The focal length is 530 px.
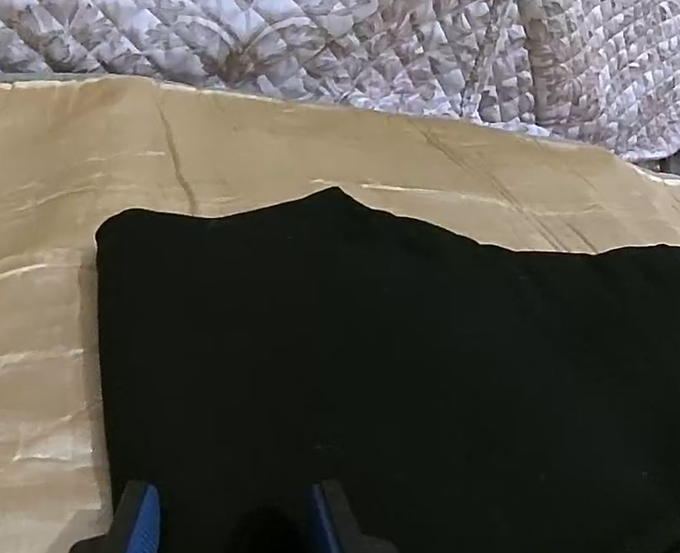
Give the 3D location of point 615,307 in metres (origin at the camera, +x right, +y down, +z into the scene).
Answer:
(0.162, 0.012, 0.280)

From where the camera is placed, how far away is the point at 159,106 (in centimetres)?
36.9

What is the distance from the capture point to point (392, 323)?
20.1cm

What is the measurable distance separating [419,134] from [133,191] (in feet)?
0.970

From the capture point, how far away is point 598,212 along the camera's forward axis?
17.93 inches

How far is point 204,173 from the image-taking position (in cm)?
29.9

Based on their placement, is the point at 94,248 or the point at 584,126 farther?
the point at 584,126

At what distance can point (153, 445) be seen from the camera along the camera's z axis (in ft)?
0.435

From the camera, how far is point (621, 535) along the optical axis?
15.6 cm

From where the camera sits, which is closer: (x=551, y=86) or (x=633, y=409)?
(x=633, y=409)

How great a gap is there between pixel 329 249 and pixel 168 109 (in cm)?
21.8

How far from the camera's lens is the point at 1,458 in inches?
4.71

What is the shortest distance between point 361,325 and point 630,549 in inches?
5.21

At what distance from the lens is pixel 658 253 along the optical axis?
34.3 cm

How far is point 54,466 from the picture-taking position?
0.408 feet

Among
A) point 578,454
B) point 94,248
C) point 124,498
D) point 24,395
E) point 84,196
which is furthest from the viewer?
point 84,196

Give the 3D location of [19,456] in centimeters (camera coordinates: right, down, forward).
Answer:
(-8.9, 4.9, 12.3)

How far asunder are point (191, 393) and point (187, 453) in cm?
2.1

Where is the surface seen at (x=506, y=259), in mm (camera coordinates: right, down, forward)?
(95, -11, 291)

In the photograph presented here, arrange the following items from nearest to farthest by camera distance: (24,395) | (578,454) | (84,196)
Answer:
(24,395), (578,454), (84,196)

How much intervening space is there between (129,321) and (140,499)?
7.7cm

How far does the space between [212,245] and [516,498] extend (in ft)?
0.477

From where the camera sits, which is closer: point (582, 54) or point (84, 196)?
point (84, 196)
